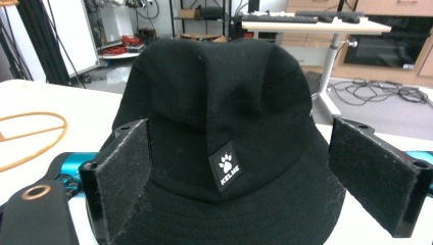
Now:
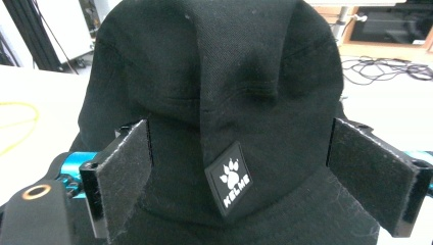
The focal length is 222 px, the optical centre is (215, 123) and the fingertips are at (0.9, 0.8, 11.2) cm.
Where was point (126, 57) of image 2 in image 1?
[152, 81]
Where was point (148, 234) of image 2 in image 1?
[163, 205]
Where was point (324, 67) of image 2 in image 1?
[295, 91]
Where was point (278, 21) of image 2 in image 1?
[259, 61]
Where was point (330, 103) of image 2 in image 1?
[302, 117]
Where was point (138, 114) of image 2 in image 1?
[160, 122]
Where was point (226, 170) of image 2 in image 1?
[222, 160]
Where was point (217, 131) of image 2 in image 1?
[217, 132]
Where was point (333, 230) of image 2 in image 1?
[302, 211]
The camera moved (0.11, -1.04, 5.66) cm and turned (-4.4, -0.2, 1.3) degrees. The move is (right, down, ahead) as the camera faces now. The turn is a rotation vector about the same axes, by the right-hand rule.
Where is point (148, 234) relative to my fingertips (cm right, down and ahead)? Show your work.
In image 1: (163, 205)
Lens distortion: small
With the camera's turn undone = (163, 205) rotated by (4.4, 0.2, -1.3) degrees = (167, 187)
Parallax in y = 187 - 234 = -47 px
Pixels from centre = 187 - 123 = 64 px
Depth = (focal length × move down - pixels from centre × move ahead) / parallax = (222 × (-1.04) - 64 × 5.66) / (-47) = (-230.88 - 362.24) / (-47) = -593.12 / (-47) = 12.6 cm
Right of the camera = (x - centre x) × depth / focal length = (148 - 215) × 12.6 / 222 = -3.8 cm
Down from the camera = (y - centre y) × depth / focal length = (234 - 123) × 12.6 / 222 = 6.3 cm
From the fingertips = (right, down, depth) - fingertips = (-3.8, 6.3, 12.6) - (0.9, 0.8, 11.2) = (-4.7, 5.5, 1.4) cm
Is that point where the fingertips would close? no
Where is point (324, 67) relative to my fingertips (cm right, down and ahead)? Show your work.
In image 1: (295, 91)
Lens distortion: small
With the camera's turn undone = (295, 91) rotated by (4.4, 0.2, -1.3) degrees = (296, 71)
Parallax in x = 296 - 324 = -28 px
Pixels from centre = 296 - 215 = 81 px
Depth = (focal length × move right - pixels from centre × move ahead) / parallax = (222 × 0.11 - 81 × 5.66) / (-28) = (24.42 - 458.46) / (-28) = -434.04 / (-28) = 15.5 cm
Right of the camera = (x - centre x) × depth / focal length = (324 - 215) × 15.5 / 222 = 7.6 cm
Down from the camera = (y - centre y) × depth / focal length = (67 - 123) × 15.5 / 222 = -3.9 cm
From the fingertips = (right, down, depth) - fingertips = (7.6, -3.9, 15.5) - (0.9, 0.8, 11.2) = (6.7, -4.7, 4.3) cm
Is that point where the fingertips would close? no
